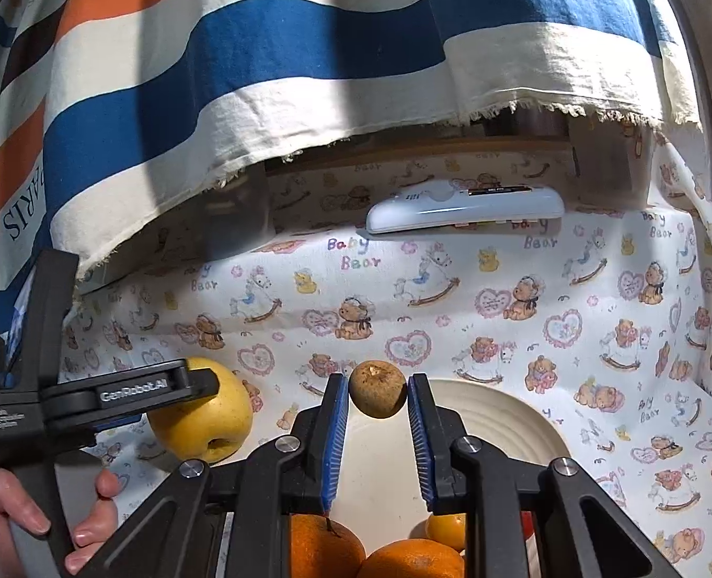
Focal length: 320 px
**Question:** Which has the larger distance to the camera, point (383, 189) or the small round brown fruit near (377, 389)?
**Answer:** Point (383, 189)

**Question:** Less than 6 cm from the camera: is that where point (148, 370) is? Answer yes or no.
**Answer:** No

**Question:** Looking at this photo, what's the depth of point (578, 305)? Round it.
**Answer:** 22 cm

**Question:** please estimate depth for point (248, 181)
Round it.
**Answer:** 25 cm

**Question:** Estimate how far from the lens point (211, 233) is. Round it.
**Answer:** 25 cm

**Question:** Which is farther from the spot the photo was taken from, point (567, 226) or point (543, 450)?
**Answer:** Point (567, 226)

**Question:** What's the distance between point (248, 181) and point (543, 450)? Round it.
**Answer:** 30 cm

